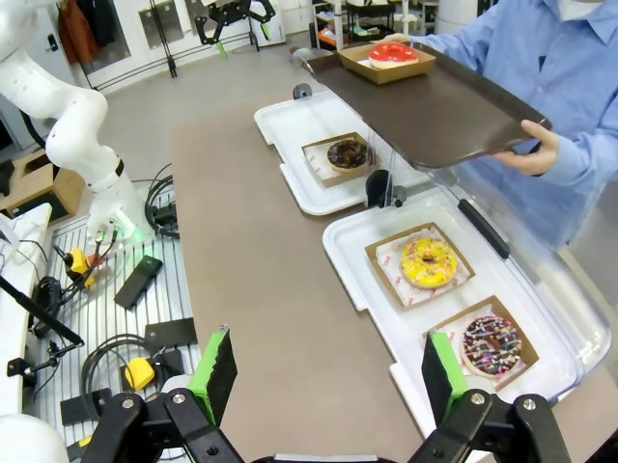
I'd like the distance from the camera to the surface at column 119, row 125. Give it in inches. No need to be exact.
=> ~110 inches
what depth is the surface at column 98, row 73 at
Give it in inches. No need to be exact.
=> ~127 inches
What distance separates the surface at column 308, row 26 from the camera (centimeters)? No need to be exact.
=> ~368 centimeters
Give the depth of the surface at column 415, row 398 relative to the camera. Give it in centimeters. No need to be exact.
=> ~42 centimeters
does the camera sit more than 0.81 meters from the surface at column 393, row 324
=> no
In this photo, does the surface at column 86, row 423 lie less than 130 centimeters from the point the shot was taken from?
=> yes
